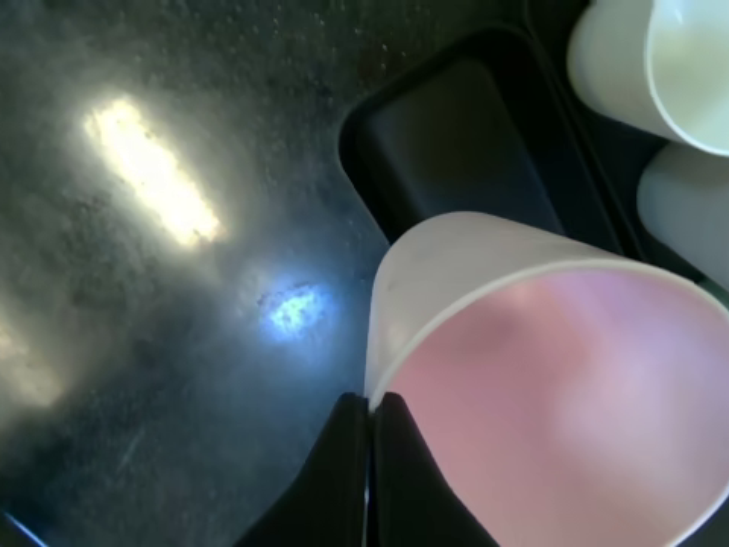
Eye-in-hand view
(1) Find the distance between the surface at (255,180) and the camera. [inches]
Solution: 9.4 inches
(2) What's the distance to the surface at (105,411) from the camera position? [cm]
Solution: 27.0 centimetres
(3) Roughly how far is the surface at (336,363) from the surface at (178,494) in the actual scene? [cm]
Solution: 12.8 centimetres
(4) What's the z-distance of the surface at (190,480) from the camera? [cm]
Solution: 28.7 centimetres
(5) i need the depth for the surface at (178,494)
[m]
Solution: 0.289 metres
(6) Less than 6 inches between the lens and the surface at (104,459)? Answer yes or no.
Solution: no
